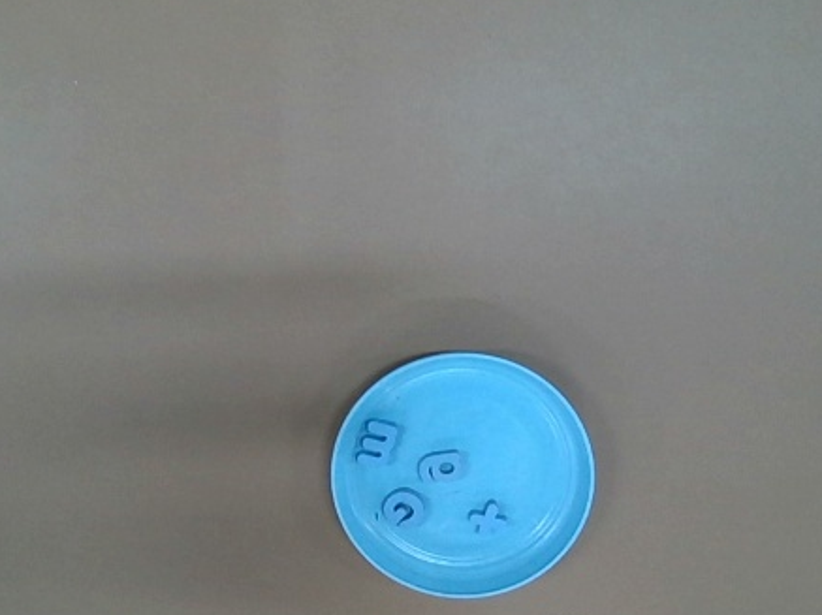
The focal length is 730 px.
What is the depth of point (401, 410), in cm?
55.8
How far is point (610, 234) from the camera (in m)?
0.520
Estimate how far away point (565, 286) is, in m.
0.532
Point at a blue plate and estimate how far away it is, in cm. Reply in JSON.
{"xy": [461, 465], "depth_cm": 56.6}
